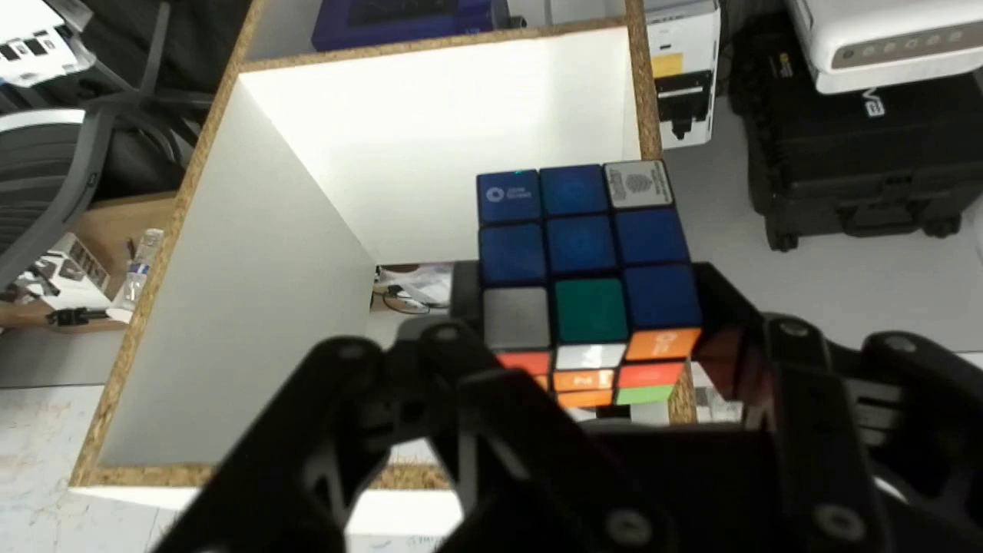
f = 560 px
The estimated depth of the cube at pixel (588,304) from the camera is 14 centimetres.
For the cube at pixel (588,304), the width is 6 centimetres.
